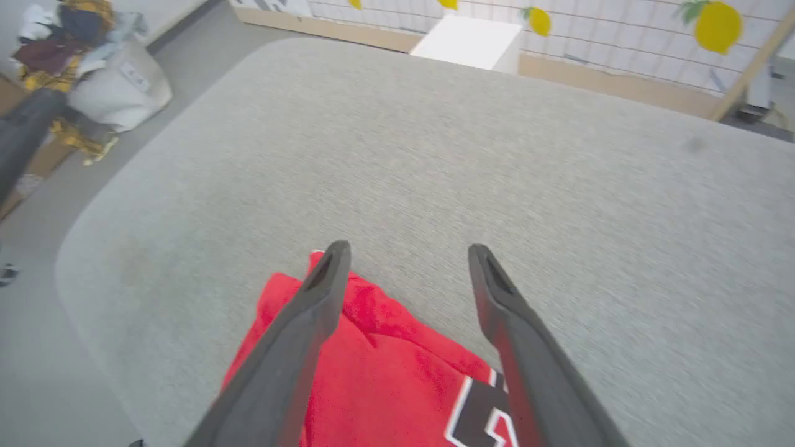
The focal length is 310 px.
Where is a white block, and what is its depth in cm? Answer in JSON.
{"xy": [473, 42], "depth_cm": 74.7}
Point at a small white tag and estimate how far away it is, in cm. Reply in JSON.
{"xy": [128, 70], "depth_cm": 112.2}
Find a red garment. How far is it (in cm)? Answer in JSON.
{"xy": [399, 396], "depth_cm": 17.7}
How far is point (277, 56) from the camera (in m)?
0.491
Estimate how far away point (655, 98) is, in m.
0.704
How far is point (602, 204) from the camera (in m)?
0.228
